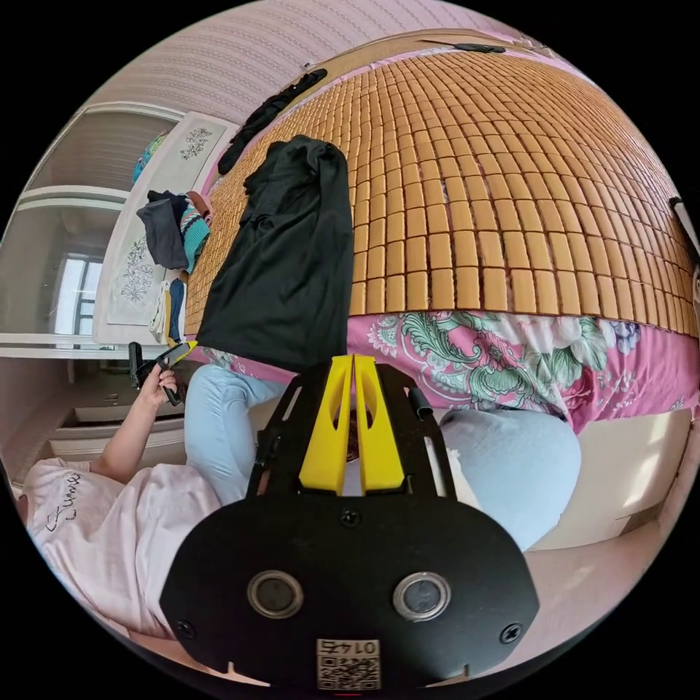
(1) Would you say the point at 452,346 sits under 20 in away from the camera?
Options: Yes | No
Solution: Yes
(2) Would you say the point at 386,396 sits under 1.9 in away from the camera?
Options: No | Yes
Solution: No
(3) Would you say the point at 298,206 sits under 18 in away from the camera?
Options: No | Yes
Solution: Yes
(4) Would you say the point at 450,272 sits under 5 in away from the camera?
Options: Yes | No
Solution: No
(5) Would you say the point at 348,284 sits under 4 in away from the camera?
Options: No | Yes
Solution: No
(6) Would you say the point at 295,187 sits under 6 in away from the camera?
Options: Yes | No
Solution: No
